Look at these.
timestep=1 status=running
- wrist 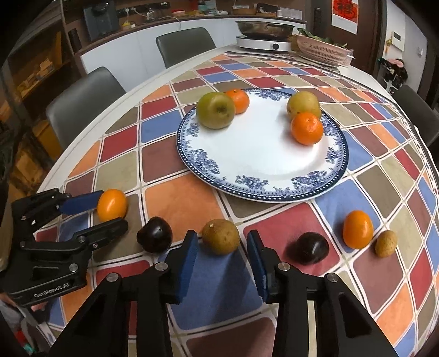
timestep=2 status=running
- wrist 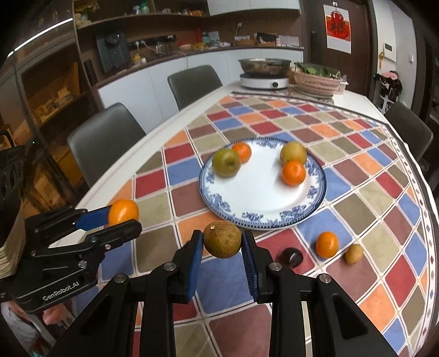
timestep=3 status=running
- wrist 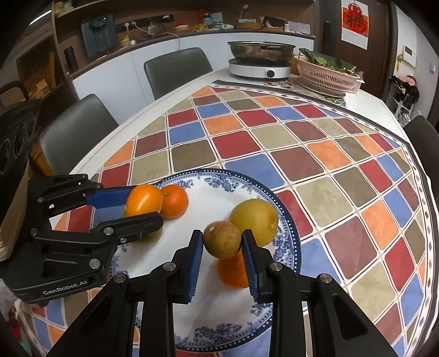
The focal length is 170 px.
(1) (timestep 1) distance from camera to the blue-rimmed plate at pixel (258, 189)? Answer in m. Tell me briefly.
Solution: Somewhere near 0.142 m.
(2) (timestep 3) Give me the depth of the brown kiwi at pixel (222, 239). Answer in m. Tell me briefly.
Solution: The brown kiwi at pixel (222, 239) sits about 0.103 m away.
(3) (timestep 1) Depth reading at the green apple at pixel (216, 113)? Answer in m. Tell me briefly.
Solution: Approximately 0.181 m.
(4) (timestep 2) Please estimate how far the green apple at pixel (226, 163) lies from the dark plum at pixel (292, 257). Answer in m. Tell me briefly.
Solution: approx 0.171 m
